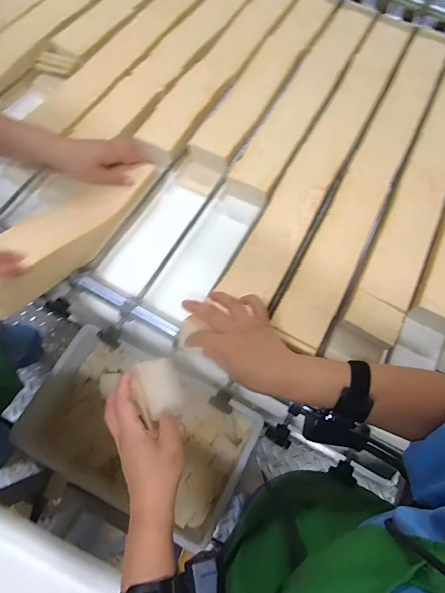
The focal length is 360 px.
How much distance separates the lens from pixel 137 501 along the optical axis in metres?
0.355

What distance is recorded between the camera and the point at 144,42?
0.679 meters

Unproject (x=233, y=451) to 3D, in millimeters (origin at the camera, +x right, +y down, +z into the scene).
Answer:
(36, 472, 1084)

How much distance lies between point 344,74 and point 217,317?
0.544 meters

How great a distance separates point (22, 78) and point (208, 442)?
0.995 metres

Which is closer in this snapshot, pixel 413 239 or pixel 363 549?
pixel 363 549

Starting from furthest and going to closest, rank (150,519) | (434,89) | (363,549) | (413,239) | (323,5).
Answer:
(323,5), (434,89), (413,239), (150,519), (363,549)

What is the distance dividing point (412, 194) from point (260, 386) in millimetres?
428

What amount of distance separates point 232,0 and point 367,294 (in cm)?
63.0

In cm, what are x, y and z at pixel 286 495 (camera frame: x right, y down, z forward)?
(9.2, 28.3, 50.3)

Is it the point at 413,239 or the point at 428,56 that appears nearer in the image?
the point at 413,239

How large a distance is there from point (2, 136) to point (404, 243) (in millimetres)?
622

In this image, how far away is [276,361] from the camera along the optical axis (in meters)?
0.410

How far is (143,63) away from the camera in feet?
2.196

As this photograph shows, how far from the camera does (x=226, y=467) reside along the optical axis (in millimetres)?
1057

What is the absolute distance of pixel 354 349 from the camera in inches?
20.53

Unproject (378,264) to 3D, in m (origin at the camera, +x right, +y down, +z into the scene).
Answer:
(0.241, -0.049, 0.541)

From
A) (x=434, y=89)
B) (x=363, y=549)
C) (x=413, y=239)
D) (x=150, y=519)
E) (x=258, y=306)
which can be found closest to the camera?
(x=363, y=549)

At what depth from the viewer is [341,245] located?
21.55 inches

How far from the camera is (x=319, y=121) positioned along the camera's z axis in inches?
25.14

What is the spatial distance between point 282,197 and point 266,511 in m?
0.474

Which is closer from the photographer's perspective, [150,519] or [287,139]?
[150,519]

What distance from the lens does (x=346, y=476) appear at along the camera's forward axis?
0.440 meters
